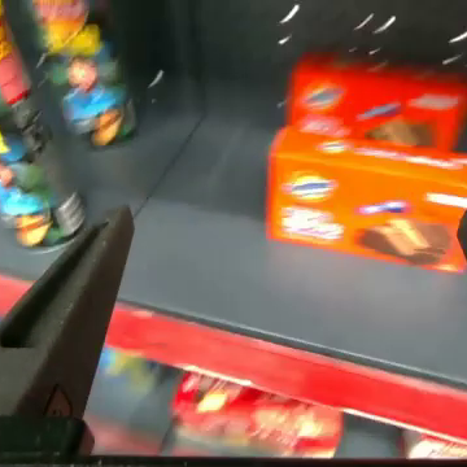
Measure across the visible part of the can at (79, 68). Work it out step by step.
Actual size ≈ 6.9 cm
Opposite edges: (51, 79), (116, 56)
Size in the image = √((116 − 51)² + (79 − 56)²) = 69 px
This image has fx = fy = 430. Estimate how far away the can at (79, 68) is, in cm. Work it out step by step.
Distance from the camera = focal length × actual size ÷ size in the image = 430 × 6.9 ÷ 69 = 43.0 cm
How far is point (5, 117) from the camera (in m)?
0.292
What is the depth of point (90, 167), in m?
0.462
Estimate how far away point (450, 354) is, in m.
0.324
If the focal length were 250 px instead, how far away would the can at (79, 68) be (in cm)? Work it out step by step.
Distance from the camera = focal length × actual size ÷ size in the image = 250 × 6.9 ÷ 69 = 25.0 cm
